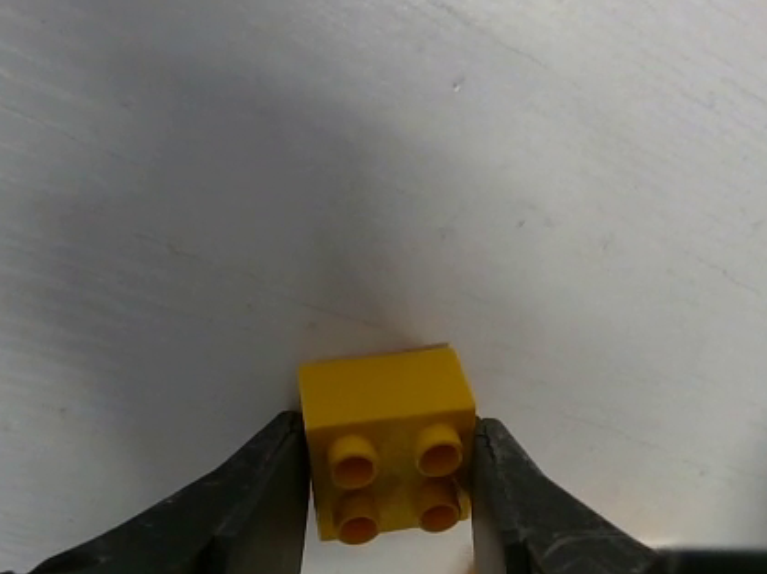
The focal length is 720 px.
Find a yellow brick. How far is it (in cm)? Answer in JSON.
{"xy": [388, 417], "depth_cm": 12.8}
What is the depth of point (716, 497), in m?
0.200
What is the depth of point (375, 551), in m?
0.179
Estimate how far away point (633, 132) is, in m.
0.130
